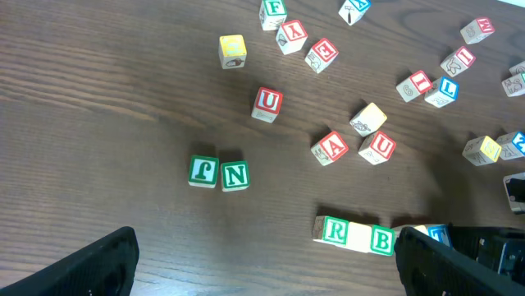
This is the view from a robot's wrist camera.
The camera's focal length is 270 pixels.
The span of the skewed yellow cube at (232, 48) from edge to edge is 1.4 in.
